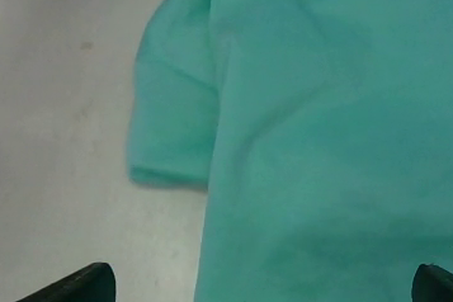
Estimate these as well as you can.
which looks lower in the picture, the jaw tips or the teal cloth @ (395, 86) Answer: the jaw tips
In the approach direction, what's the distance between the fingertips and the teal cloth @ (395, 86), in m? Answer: 0.183
